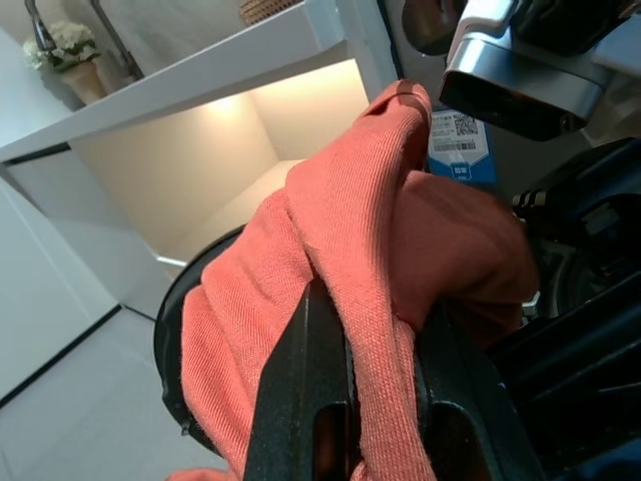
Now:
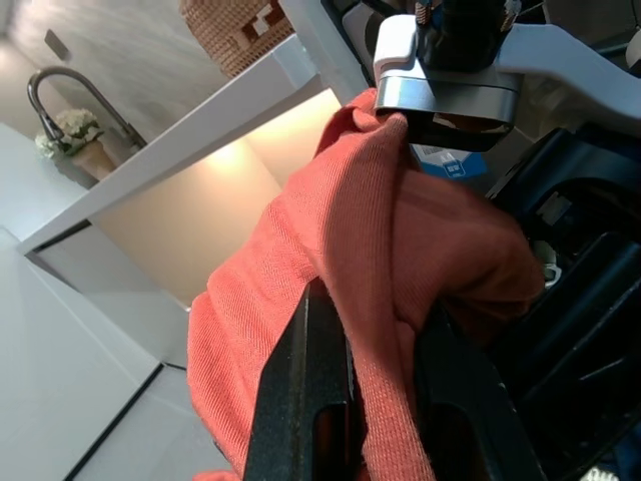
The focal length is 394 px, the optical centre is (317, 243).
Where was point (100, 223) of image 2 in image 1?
[79, 149]
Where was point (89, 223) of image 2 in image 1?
[68, 147]
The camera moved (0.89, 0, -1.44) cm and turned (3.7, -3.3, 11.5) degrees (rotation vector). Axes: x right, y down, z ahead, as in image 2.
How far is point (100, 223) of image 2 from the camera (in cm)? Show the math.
Match in image 1: (79, 149)
Lens distortion: small
With the camera's turn undone = (79, 149) rotated by (-3.7, 3.3, -11.5) degrees = (100, 223)
Shift in x = 100 - 100 = 0 px, too small to triangulate
Depth ~ 94.0 cm
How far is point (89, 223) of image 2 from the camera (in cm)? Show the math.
Match in image 1: (68, 147)
Lens distortion: small
With the camera's turn undone = (68, 147) rotated by (-3.7, 3.3, -11.5) degrees = (90, 223)
Shift in x = 90 - 89 = 1 px, too small to triangulate
Depth ~ 96.7 cm
